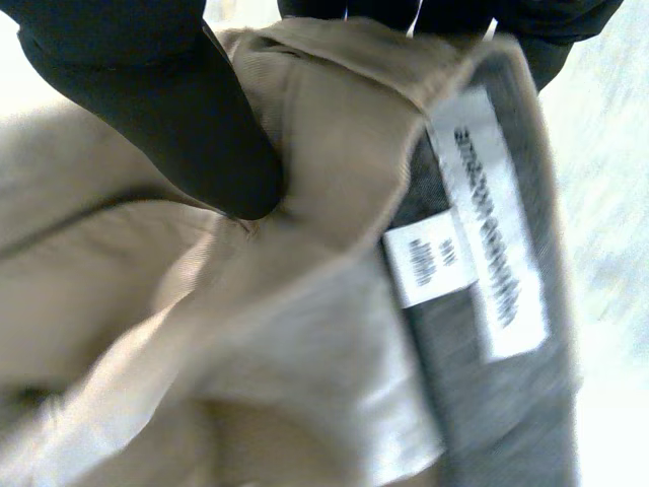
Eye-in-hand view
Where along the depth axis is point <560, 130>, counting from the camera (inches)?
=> 20.6 inches
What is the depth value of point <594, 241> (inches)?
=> 20.8 inches
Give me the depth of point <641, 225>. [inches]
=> 20.0 inches
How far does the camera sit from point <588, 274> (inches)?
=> 21.1 inches
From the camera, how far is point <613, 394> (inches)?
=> 20.1 inches
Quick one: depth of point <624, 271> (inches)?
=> 20.6 inches
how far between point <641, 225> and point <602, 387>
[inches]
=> 8.6 inches
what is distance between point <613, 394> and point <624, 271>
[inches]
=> 6.3 inches
